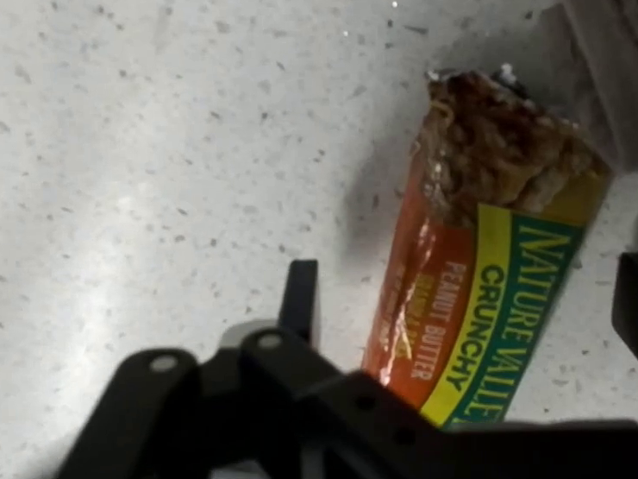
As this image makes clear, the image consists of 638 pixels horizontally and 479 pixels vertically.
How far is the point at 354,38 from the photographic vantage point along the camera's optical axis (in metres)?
0.15

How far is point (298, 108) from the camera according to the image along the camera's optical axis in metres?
0.16

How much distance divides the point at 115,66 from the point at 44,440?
0.436 ft

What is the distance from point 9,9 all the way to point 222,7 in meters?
0.06

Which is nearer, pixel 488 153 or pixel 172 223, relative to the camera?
pixel 488 153

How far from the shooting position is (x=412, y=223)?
151 mm

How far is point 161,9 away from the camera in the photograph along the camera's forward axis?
0.16m

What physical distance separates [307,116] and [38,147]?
0.07 metres

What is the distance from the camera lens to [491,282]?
0.488 feet

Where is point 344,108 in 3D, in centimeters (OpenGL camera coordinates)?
(0.7, 3.4, -16.2)

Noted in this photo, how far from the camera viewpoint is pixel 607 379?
18.6 cm

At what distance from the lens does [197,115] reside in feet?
0.55

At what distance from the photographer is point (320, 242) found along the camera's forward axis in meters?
0.18

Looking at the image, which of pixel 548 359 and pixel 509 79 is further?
pixel 548 359

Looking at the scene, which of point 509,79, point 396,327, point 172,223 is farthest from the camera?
point 172,223

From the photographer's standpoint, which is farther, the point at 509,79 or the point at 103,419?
the point at 509,79

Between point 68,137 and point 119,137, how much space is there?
1.4 cm

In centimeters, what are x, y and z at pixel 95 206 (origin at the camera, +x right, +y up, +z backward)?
(-6.3, 0.9, -18.2)

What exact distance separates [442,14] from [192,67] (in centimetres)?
6.5

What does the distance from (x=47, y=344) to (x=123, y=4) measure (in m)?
0.11

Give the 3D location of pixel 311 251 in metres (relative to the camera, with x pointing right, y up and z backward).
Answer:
(-0.002, -0.003, -0.180)

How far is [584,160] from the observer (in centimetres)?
13.6

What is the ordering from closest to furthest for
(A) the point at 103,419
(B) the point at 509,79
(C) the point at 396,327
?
(A) the point at 103,419 < (B) the point at 509,79 < (C) the point at 396,327
